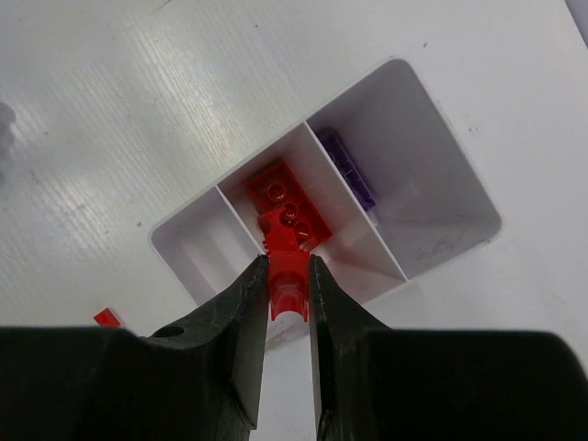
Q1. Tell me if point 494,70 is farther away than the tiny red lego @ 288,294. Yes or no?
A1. yes

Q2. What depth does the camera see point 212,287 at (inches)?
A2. 10.5in

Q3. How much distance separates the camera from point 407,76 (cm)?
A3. 15.9cm

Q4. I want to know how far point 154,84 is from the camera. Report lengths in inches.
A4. 10.3in

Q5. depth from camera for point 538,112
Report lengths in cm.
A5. 32.0cm

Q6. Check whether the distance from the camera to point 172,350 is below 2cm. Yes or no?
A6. no

